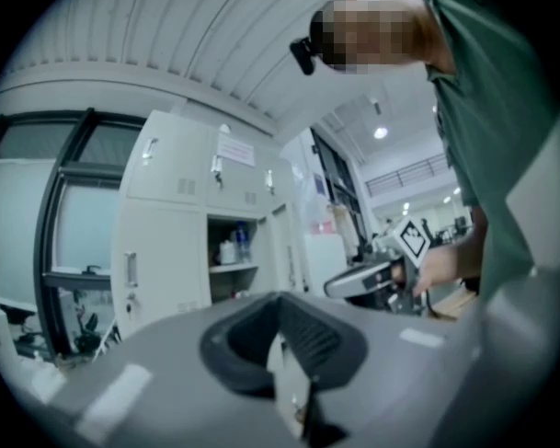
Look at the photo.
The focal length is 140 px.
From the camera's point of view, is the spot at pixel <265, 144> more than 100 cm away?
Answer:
yep
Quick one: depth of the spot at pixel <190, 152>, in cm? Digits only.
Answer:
49
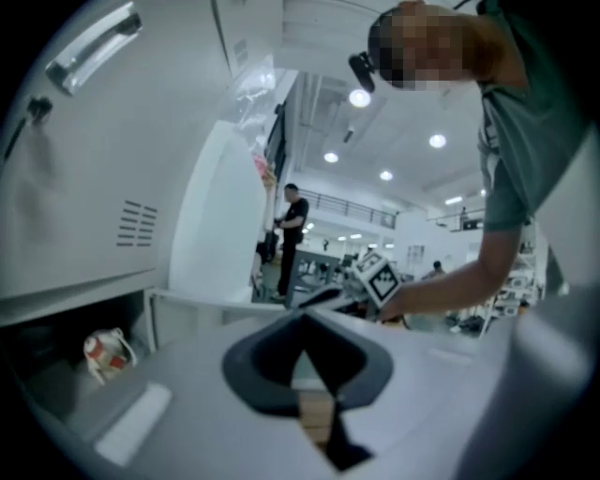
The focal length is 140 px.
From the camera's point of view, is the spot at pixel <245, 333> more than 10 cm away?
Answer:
nope
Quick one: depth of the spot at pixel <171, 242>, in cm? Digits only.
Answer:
21
